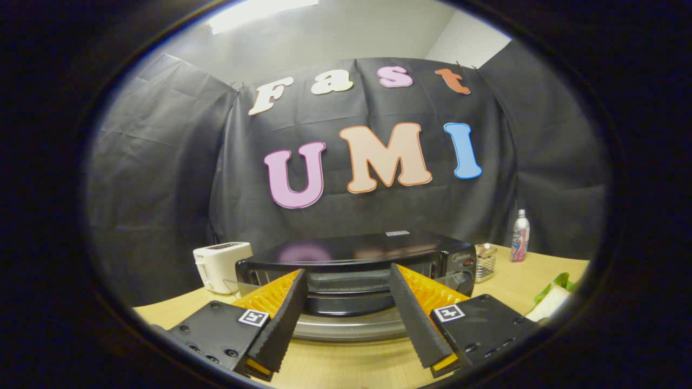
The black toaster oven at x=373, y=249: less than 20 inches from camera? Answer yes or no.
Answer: Yes
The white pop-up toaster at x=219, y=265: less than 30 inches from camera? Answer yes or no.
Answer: Yes
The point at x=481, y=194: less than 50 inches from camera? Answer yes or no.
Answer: Yes
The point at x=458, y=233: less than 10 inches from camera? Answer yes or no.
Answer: No
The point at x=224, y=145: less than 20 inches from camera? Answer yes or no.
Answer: No
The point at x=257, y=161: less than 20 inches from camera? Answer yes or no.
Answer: No
